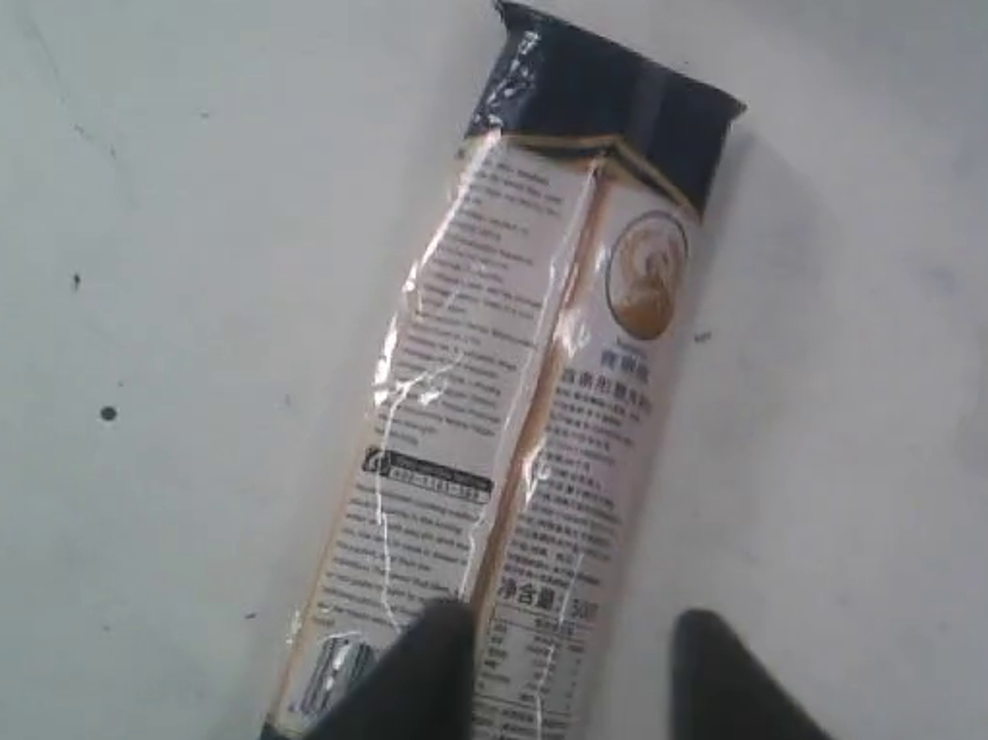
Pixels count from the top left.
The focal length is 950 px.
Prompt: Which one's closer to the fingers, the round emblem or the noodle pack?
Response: the noodle pack

